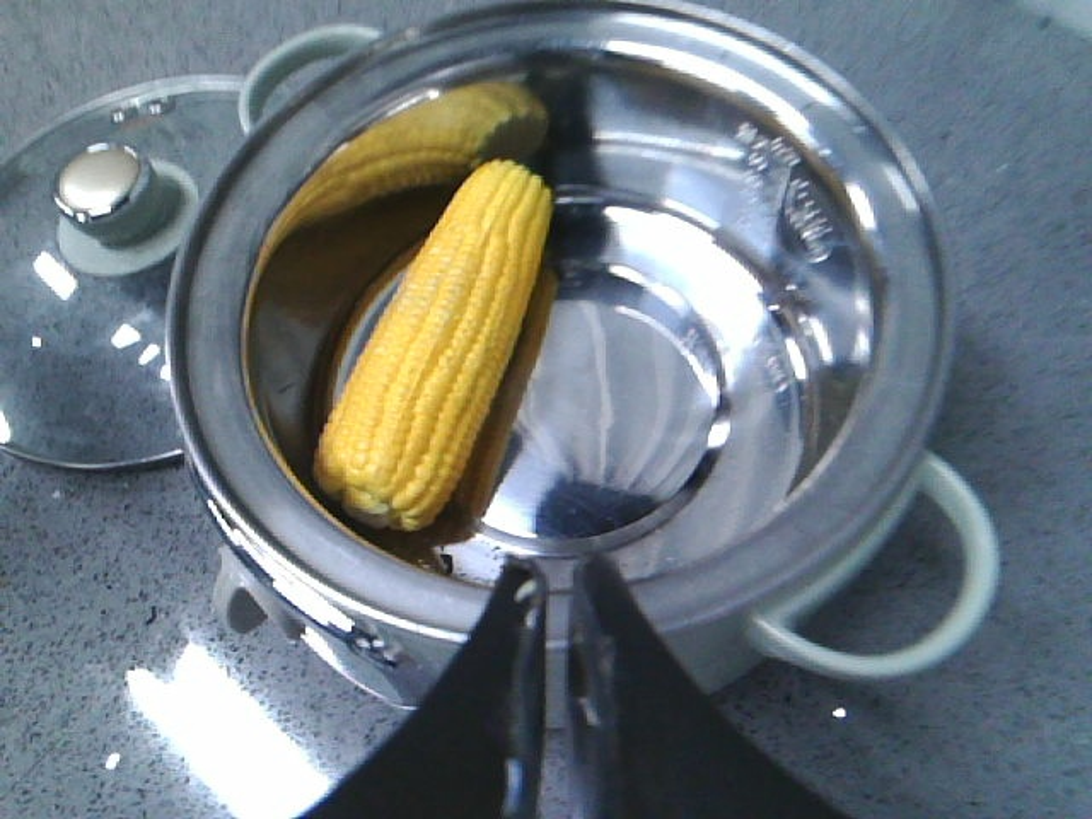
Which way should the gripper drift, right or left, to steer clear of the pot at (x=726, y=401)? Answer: Left.
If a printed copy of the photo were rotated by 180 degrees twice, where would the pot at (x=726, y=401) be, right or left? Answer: Right.
